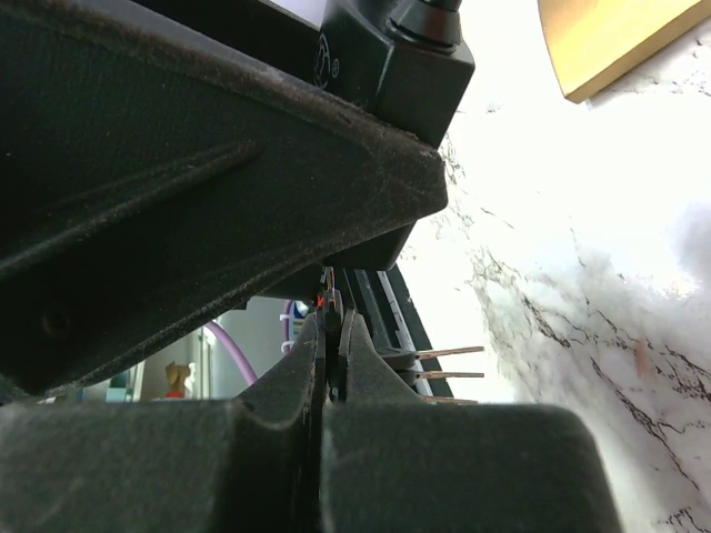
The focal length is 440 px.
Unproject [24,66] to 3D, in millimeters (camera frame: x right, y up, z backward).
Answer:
(-41, 25, -53)

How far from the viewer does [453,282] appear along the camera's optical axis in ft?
0.78

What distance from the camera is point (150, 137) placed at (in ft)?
0.20

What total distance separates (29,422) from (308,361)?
70 mm

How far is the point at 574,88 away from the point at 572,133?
21mm

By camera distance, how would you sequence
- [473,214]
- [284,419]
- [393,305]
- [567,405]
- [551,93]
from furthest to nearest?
1. [393,305]
2. [473,214]
3. [551,93]
4. [567,405]
5. [284,419]

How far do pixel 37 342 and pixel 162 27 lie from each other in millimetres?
52

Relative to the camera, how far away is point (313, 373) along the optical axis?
94 millimetres

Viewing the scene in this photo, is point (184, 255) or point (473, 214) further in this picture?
point (473, 214)

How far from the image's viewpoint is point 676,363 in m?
0.14

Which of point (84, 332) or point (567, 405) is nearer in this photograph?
point (84, 332)

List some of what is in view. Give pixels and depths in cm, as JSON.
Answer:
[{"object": "black padlock", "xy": [389, 56], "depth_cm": 6.8}]

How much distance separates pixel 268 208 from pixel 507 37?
20.8 cm

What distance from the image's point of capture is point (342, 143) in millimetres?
70

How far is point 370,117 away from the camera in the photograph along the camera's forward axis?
7.2cm

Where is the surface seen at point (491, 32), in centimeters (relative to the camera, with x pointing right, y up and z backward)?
(7.3, 12.9, -23.5)

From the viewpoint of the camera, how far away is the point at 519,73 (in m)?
0.21

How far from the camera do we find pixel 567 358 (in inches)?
6.68
